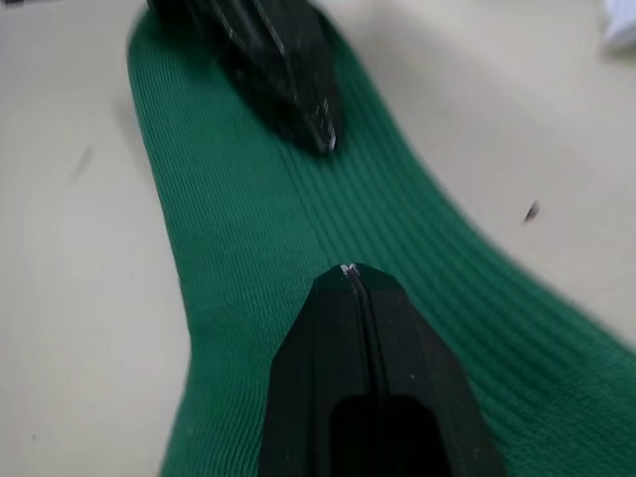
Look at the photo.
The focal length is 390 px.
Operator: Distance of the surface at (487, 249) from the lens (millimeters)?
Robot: 98 mm
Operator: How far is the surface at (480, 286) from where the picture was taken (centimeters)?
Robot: 9.2 cm
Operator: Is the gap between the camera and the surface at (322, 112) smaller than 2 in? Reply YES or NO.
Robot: NO
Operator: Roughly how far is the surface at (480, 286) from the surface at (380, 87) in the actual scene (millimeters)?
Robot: 83 mm
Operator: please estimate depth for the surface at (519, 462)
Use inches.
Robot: 2.8 in
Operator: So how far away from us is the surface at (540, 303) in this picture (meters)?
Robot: 0.087 m
